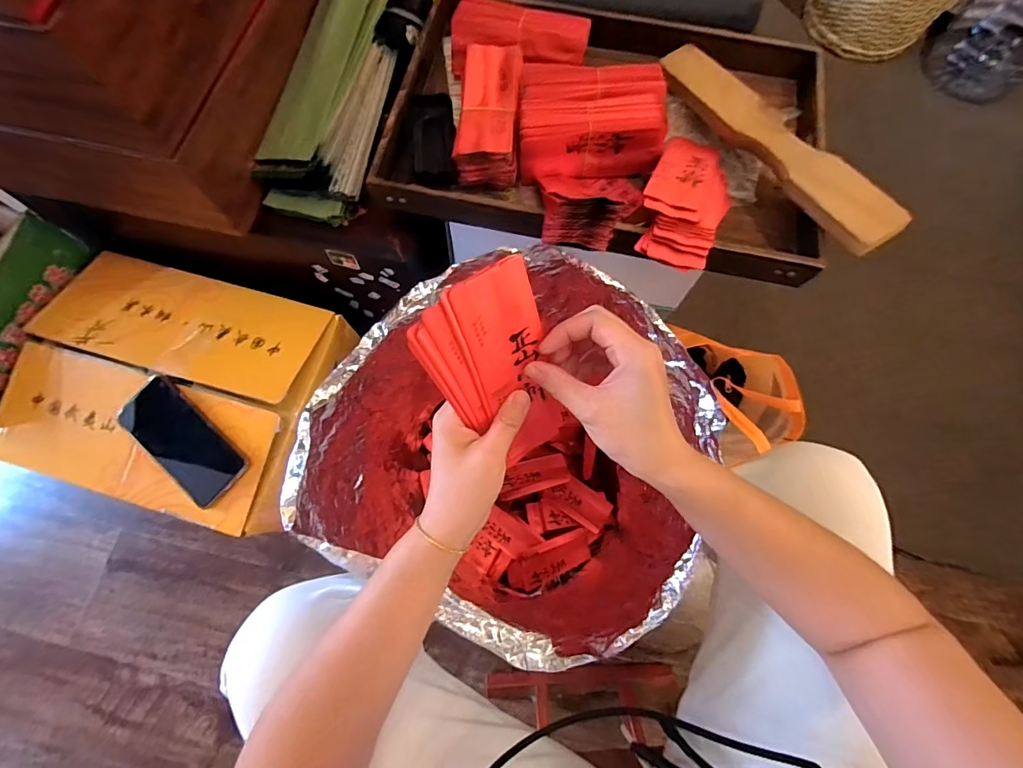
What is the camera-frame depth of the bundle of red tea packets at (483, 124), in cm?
48.7
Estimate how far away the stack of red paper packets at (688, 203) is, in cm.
44.3
